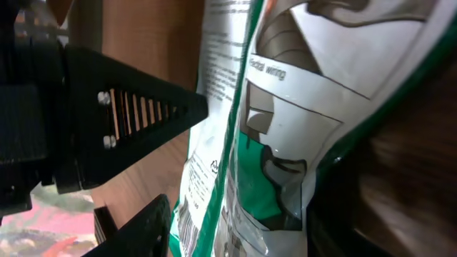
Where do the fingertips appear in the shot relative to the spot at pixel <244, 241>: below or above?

above

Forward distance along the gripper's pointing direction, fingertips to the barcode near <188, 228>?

3.9 centimetres

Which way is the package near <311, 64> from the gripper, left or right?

right

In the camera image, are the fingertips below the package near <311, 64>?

yes

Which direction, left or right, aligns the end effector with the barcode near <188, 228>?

left

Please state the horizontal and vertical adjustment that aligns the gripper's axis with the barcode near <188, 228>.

left 2.5 centimetres; down 5.4 centimetres

